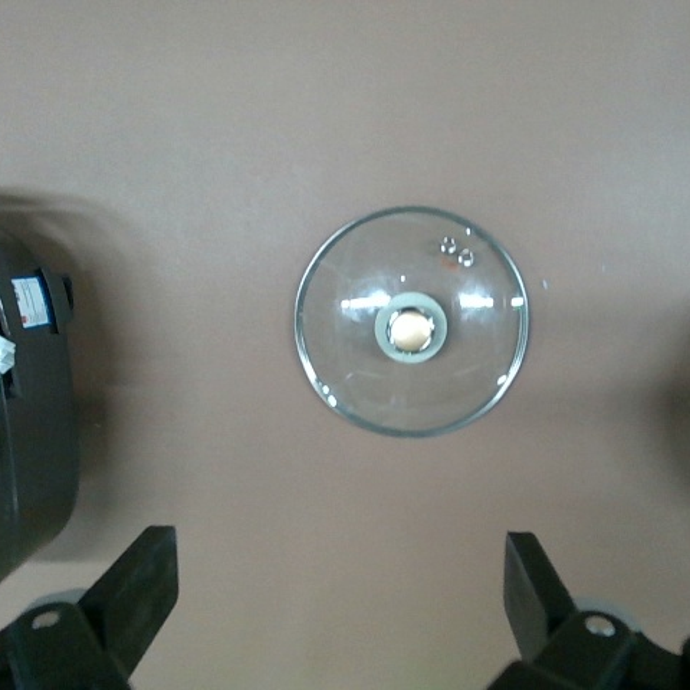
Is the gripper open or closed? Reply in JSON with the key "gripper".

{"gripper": "open"}

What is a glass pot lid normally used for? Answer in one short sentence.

It covers a pot or pan during cooking while letting you see the food inside.

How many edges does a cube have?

12 edges

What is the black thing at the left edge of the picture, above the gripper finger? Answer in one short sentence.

It is a black object with rounded corners and a white and blue label, only partly in view.

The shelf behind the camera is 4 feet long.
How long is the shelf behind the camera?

4 feet

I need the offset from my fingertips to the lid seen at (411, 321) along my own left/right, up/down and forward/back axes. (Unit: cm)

Right by 4.3 cm, then up by 5.8 cm, then forward by 36.9 cm

